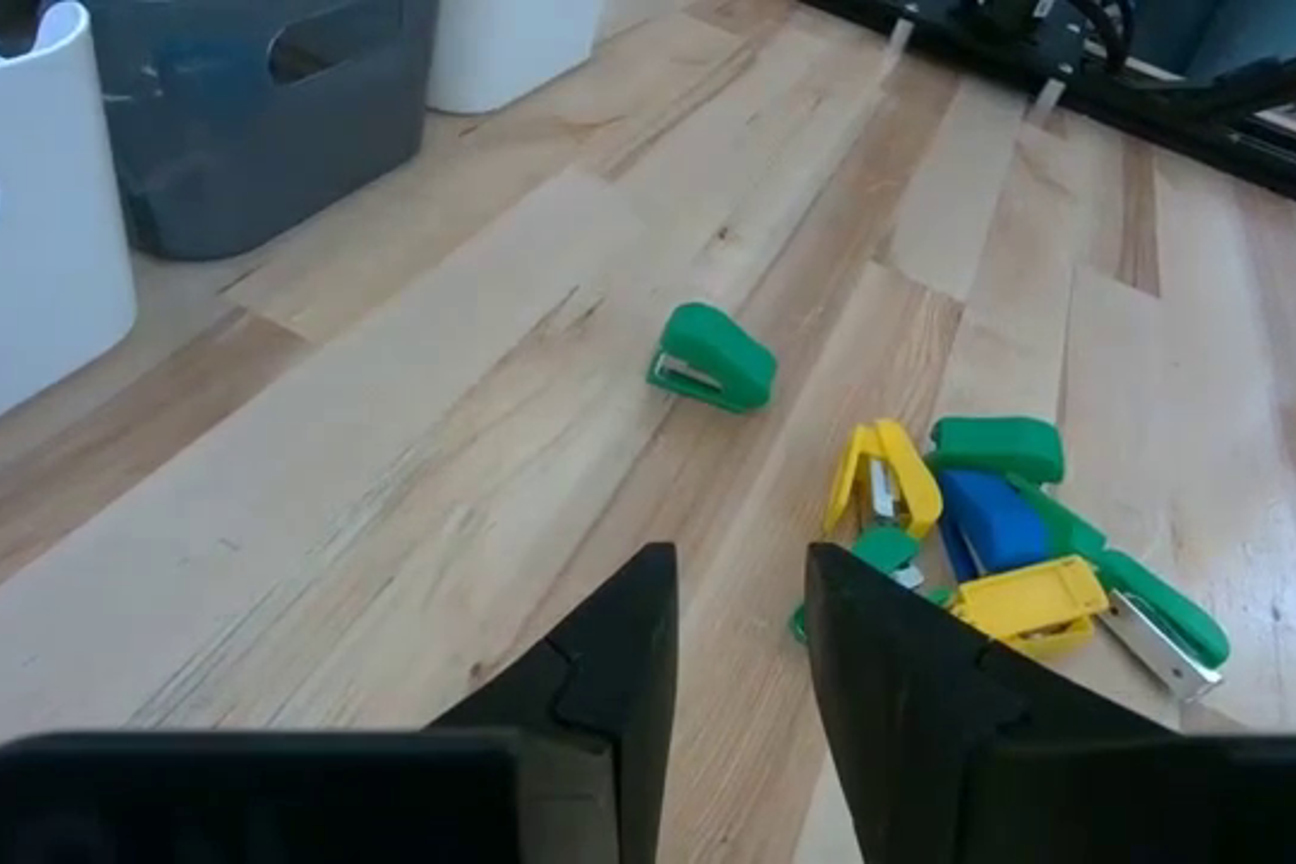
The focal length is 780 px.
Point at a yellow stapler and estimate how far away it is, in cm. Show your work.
Pixel: (886, 476)
Edge pixels: (836, 476), (934, 481)
Apparent span = √((934 − 836)² + (481 − 476)²) = 98 px
Actual span ≈ 2.8 cm
Depth = focal length × actual span ÷ apparent span = 780 × 2.8 ÷ 98 = 22.3 cm
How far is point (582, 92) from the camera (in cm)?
37.6
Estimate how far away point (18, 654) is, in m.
0.15
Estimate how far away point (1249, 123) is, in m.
0.50
